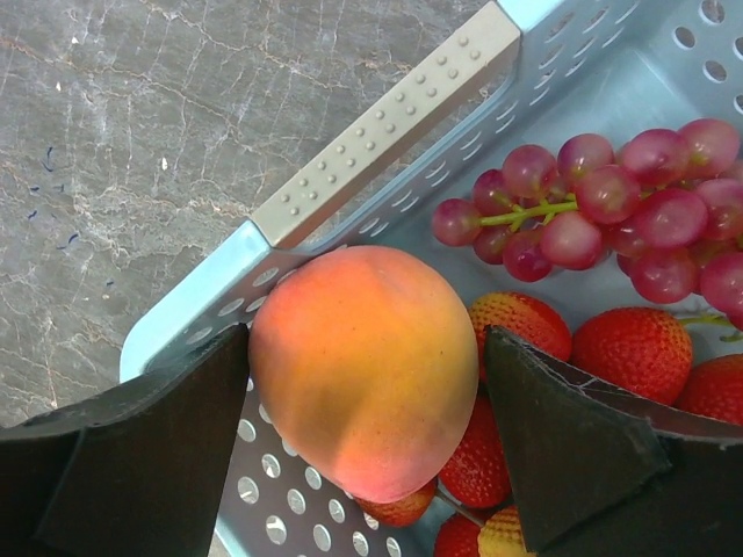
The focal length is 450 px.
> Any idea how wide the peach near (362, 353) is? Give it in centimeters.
6.5 centimeters.
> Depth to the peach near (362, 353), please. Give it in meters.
0.110 meters.
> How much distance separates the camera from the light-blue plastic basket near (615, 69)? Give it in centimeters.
16.6 centimeters.
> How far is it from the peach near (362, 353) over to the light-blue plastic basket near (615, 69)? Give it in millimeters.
144 millimeters.
